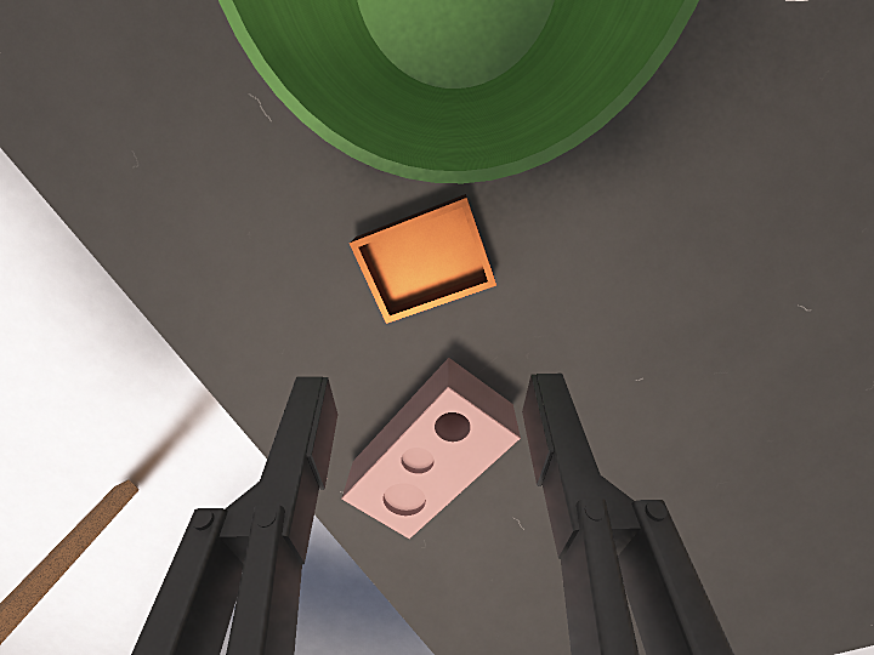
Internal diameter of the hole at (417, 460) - 21 mm
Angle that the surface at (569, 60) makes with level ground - 59°
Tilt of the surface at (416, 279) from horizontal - 0°
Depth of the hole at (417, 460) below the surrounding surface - 4 mm
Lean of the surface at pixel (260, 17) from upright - 24°
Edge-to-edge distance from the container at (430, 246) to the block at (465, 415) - 43 mm
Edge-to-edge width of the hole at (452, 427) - 22 mm
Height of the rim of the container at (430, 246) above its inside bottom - 14 mm
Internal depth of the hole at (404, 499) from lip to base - 5 mm
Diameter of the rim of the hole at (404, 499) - 29 mm
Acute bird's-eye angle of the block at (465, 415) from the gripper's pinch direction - 51°
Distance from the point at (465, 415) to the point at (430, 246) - 104 mm
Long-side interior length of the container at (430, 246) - 62 mm
